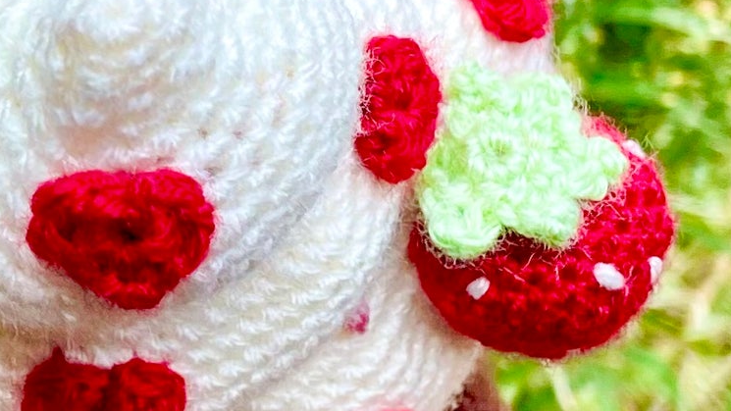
Measure the width of the green crochet leaf @ (511, 164) from the image. I need it in metres.
0.033 meters or so.

